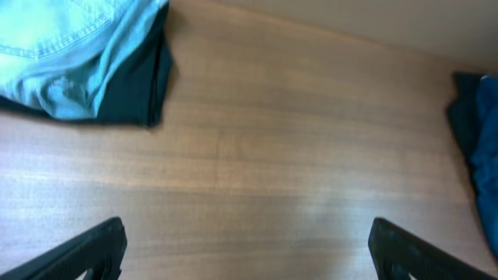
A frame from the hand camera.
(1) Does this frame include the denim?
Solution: yes
